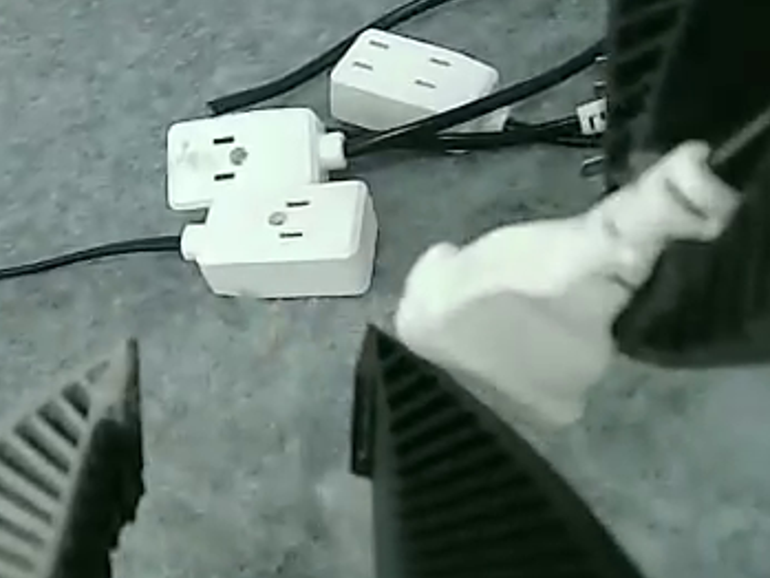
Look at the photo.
(1) Moving the center of a region of interest from the white rectangular plastic outlet socket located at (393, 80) over to the white plug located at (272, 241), is the horizontal move to the right or left?
a: left
b: right
Solution: a
(2) In a mirrored copy of this image, which would be further right, the white rectangular plastic outlet socket or the white plug?
a: the white rectangular plastic outlet socket
b: the white plug
Solution: b
(3) After turning the picture upside down, would the white plug end up nearer the top edge than the white rectangular plastic outlet socket?
a: yes
b: no
Solution: a
